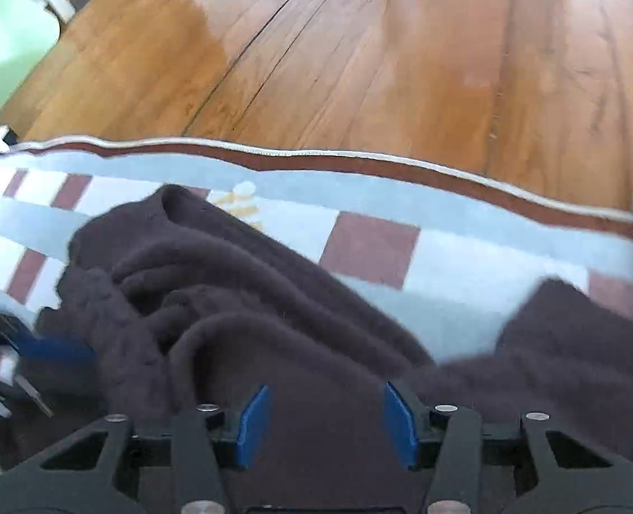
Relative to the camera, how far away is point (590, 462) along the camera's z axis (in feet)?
0.210

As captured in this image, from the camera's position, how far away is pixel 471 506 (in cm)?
5.3

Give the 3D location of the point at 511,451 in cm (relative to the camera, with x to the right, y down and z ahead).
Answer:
(4.4, 4.3, 7.9)

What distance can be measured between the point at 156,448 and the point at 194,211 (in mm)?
275

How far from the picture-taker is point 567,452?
70 mm

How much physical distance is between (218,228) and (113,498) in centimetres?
27.6

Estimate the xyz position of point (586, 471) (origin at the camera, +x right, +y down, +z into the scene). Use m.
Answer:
(0.050, 0.038, 0.057)

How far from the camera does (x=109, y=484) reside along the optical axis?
0.188 feet

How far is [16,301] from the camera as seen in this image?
0.398 m

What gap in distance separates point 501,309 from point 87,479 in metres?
0.248

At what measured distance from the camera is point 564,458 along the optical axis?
70mm

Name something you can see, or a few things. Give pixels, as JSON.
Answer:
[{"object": "sweater", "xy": [275, 312]}]

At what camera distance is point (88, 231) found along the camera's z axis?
31.5 cm

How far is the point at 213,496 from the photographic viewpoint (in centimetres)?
5.7
